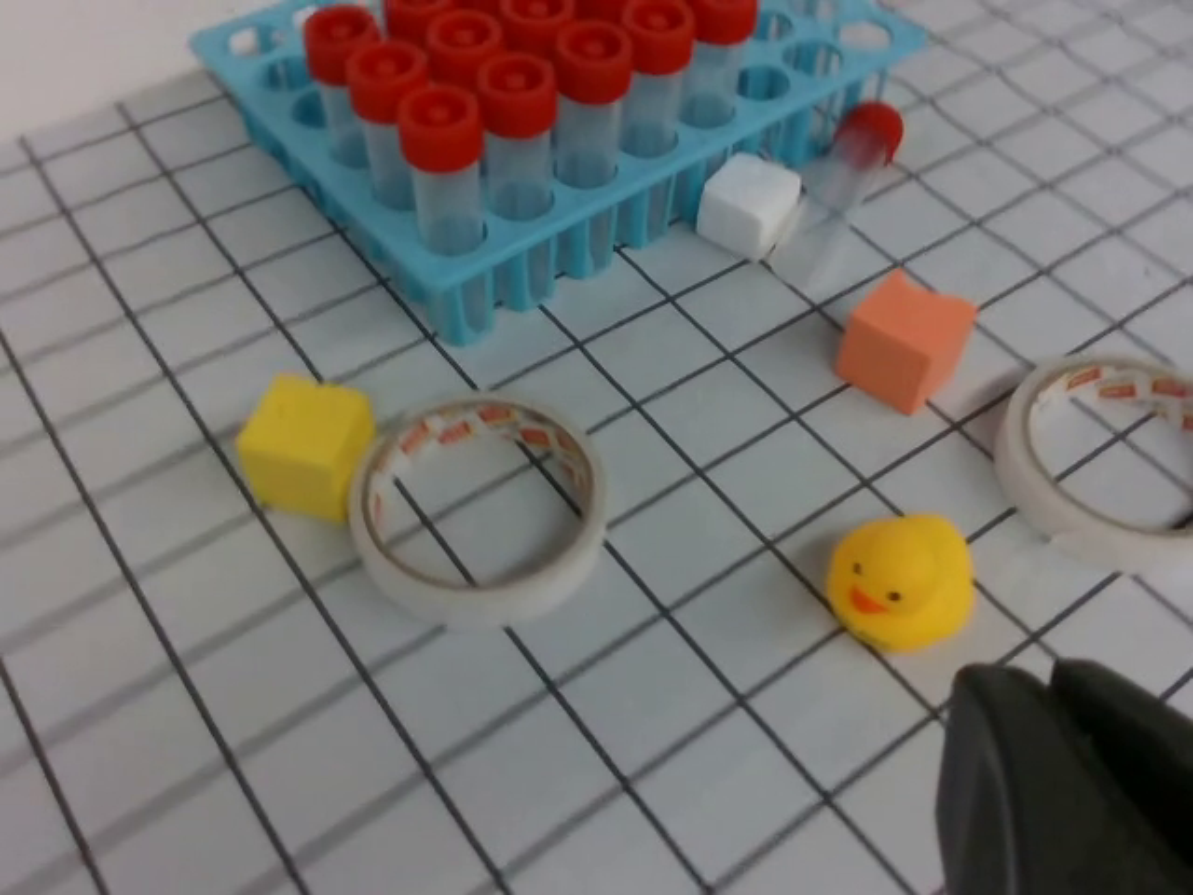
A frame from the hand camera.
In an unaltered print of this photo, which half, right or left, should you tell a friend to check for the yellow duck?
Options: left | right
right
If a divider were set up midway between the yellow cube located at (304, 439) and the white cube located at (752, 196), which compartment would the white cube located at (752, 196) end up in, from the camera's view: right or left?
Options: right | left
right
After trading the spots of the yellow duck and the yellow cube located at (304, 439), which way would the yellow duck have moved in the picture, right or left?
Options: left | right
left
